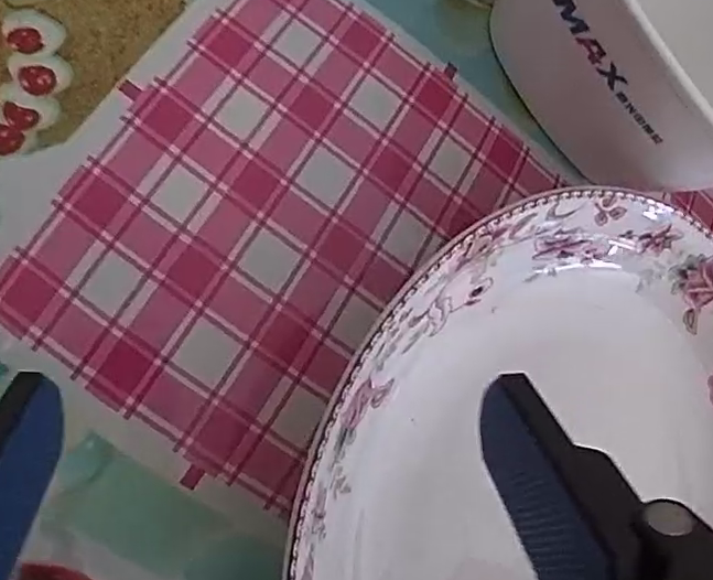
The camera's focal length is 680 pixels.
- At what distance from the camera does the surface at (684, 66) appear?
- 22.5 cm
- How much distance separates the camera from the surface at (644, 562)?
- 7.5 cm
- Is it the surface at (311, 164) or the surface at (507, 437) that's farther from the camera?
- The surface at (311, 164)
